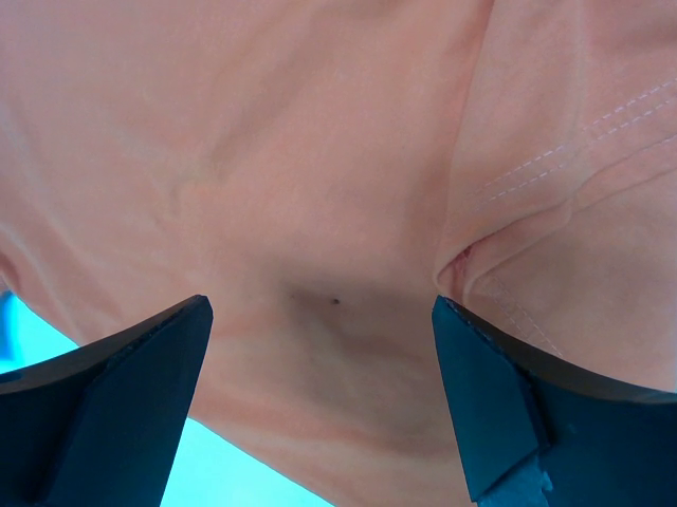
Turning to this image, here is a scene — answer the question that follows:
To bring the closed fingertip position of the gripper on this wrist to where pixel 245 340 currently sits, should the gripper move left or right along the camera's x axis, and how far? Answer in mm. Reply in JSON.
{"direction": "left", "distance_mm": 43}

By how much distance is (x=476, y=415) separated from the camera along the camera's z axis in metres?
0.10

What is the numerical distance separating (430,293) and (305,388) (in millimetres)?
86

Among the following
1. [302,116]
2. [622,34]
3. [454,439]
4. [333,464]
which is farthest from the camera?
[333,464]

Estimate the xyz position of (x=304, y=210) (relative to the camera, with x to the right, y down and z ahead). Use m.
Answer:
(-0.016, -0.023, 0.193)

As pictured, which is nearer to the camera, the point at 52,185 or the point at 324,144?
the point at 324,144

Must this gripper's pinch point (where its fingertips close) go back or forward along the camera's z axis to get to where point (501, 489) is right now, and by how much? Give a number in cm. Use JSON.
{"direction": "back", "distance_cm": 6.0}

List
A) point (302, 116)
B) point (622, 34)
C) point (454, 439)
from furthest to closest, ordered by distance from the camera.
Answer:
point (454, 439), point (302, 116), point (622, 34)

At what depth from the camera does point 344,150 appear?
181 mm

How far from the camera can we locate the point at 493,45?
0.509ft

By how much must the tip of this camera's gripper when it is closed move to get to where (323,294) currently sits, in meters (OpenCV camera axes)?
(-0.001, 0.000, 0.052)

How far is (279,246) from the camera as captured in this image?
0.661 ft

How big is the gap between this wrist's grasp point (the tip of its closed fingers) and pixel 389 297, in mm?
53

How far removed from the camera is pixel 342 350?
0.680 ft

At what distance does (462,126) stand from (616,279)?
0.09 m

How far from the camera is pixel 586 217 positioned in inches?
6.37

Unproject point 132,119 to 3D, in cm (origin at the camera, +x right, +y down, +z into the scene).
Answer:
(-10.3, -7.0, 20.5)

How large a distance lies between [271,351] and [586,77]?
18.4 centimetres

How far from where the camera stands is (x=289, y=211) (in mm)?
195

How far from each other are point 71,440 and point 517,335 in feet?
0.55

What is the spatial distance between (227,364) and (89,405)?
6.12 inches

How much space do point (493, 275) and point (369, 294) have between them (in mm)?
56

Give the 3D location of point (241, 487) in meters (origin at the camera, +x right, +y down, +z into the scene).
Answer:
(-0.060, 0.140, 0.253)

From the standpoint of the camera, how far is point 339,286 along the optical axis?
0.650ft

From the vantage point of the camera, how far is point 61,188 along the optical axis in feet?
0.75

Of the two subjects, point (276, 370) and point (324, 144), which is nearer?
point (324, 144)

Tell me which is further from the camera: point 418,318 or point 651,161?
point 418,318
